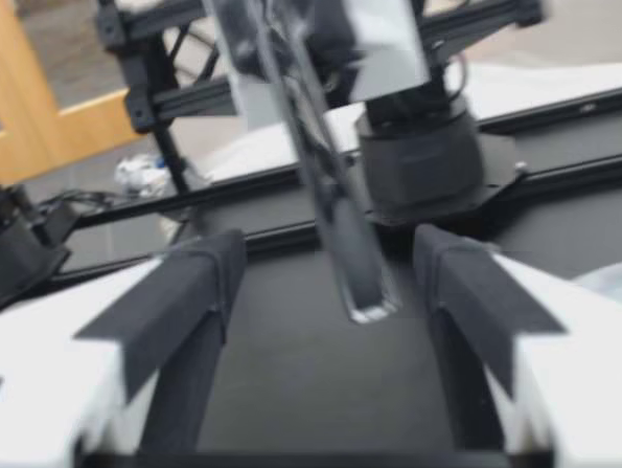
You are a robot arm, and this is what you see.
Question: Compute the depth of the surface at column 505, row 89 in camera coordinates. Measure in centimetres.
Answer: 93.5 centimetres

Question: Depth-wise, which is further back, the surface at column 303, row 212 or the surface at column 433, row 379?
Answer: the surface at column 303, row 212

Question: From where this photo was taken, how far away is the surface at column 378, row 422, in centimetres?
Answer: 45.2 centimetres

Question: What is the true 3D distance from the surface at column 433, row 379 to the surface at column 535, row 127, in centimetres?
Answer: 44.4 centimetres

